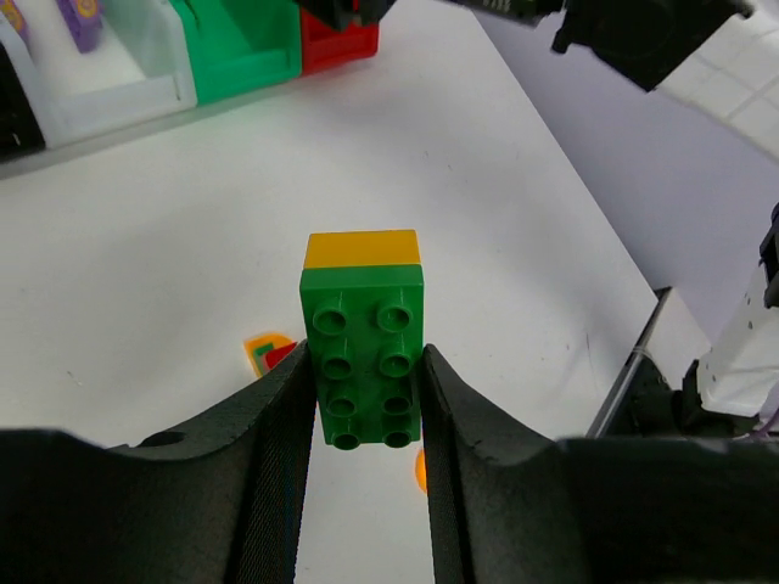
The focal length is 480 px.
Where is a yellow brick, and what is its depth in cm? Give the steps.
Location: (358, 248)
Edge pixels: (307, 251), (418, 246)
Span in the image = √((418 − 307)² + (251 − 246)²) = 111 px
True span ≈ 3.1 cm
Distance from the camera = focal length × true span / span in the image = 480 × 3.1 / 111 = 13.4 cm
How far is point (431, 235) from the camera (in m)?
0.548
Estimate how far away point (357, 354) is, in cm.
12.9
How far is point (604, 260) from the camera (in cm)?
74.1
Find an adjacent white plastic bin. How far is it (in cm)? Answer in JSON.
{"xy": [125, 97], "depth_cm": 35.7}
